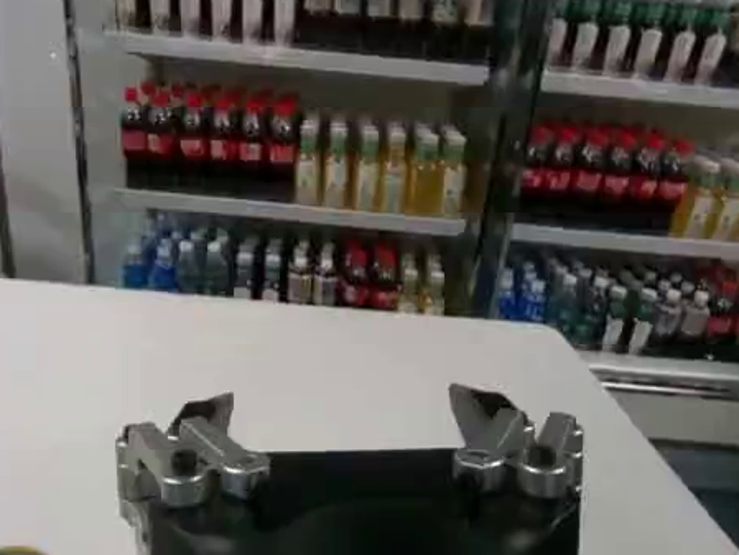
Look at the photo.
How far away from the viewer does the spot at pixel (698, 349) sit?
1.53 m
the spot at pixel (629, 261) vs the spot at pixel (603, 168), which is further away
the spot at pixel (629, 261)
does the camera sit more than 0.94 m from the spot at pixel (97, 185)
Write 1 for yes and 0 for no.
1
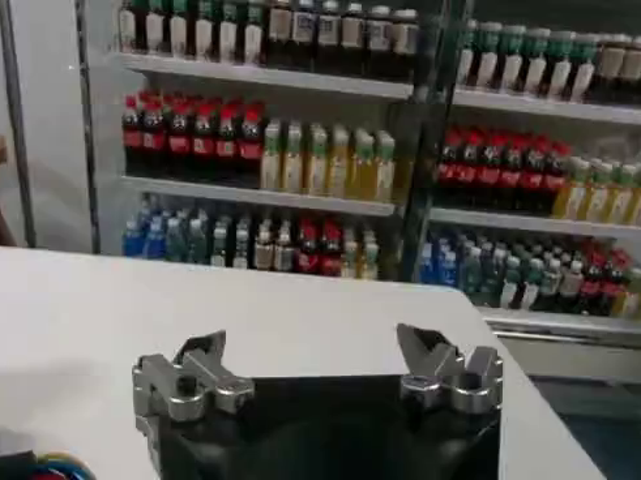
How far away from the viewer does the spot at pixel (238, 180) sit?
1.37 m
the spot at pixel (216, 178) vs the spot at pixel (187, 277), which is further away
the spot at pixel (216, 178)
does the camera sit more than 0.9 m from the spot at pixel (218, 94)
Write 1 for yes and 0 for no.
1
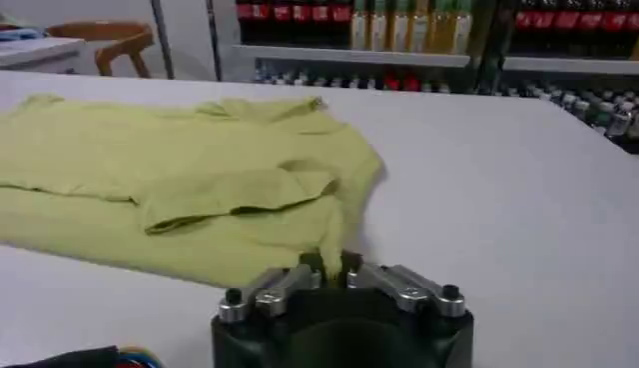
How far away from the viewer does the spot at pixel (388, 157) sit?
0.37 m
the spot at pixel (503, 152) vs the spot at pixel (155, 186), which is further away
the spot at pixel (503, 152)
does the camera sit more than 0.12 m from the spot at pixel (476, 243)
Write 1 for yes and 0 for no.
1
